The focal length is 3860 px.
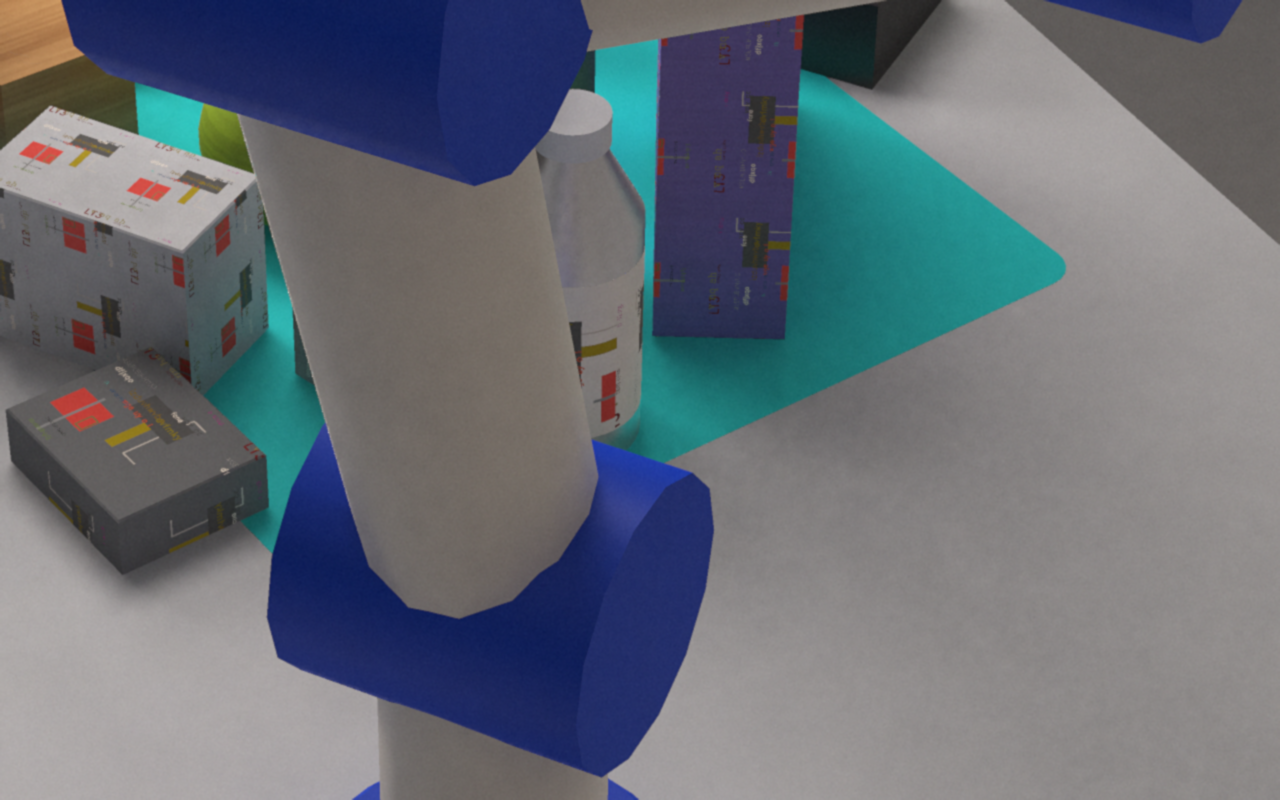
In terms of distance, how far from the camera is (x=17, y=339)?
1.58 meters

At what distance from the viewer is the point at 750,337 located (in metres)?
1.59

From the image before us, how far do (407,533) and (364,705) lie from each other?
29.3 centimetres

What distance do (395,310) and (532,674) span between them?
165mm

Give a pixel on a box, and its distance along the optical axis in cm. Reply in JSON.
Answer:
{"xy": [137, 459], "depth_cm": 148.3}

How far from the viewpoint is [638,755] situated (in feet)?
4.61

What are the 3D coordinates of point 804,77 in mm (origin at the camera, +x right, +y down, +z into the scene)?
(74, -145, 1740)

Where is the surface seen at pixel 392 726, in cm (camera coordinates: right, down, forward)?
(-7.9, 10.4, 123.4)

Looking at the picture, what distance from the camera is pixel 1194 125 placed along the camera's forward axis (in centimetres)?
310.0

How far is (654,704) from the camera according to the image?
1233 mm

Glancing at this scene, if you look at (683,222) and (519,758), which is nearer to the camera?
(519,758)

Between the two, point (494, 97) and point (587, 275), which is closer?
point (494, 97)

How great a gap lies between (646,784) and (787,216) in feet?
0.89

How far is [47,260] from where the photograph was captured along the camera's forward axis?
60.72 inches

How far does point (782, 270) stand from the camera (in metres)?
1.57

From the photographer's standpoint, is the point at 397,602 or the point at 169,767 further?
the point at 169,767

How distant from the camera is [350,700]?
1.42 m

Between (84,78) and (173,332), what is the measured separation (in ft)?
0.53
